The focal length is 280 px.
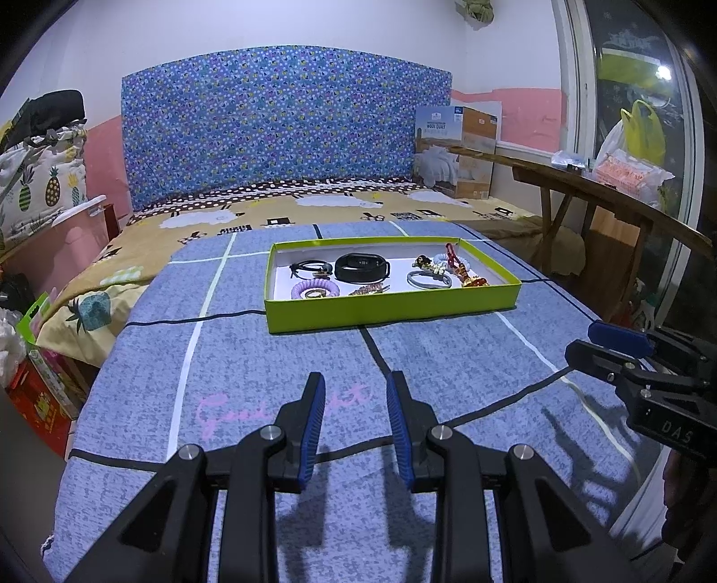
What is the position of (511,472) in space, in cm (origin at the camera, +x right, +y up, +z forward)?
(4.2, -4.4, 5.6)

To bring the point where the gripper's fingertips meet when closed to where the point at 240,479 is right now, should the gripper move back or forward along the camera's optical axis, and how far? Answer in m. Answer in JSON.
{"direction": "back", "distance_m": 0.076}

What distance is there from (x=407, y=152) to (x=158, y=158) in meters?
1.441

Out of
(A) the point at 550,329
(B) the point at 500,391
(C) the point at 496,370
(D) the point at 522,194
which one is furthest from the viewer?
(D) the point at 522,194

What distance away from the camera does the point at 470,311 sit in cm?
27.9

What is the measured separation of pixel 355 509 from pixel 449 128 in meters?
1.549

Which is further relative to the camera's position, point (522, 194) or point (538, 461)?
point (522, 194)

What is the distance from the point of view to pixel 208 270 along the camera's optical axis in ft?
1.151

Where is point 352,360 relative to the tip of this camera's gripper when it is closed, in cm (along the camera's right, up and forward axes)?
(-0.2, -0.7, 8.7)

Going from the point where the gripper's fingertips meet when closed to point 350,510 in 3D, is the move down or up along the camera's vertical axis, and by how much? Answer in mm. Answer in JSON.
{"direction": "down", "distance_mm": 70}

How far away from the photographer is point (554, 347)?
0.231 metres

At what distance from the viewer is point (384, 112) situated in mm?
1309

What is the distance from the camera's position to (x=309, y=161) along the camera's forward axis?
134.6cm

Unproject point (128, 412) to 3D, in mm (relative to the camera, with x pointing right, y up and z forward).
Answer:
(-169, -78, 143)

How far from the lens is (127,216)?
1018 millimetres

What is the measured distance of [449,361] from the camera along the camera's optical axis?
0.219 metres

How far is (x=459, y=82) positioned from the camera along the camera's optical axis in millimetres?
1291

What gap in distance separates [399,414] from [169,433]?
156mm

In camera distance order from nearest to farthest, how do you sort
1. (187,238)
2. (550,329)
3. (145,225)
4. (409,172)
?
(550,329) → (187,238) → (145,225) → (409,172)

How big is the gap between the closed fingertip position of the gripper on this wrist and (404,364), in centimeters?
9.2

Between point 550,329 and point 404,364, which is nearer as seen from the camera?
point 404,364

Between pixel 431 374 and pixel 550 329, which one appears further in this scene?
pixel 550 329

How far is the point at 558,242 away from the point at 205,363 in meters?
1.191

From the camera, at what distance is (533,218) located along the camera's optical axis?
981 millimetres

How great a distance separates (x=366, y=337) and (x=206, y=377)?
139 millimetres

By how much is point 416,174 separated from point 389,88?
58.1 cm

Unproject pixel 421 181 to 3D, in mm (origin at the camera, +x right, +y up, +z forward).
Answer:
(404, 764, 1511)
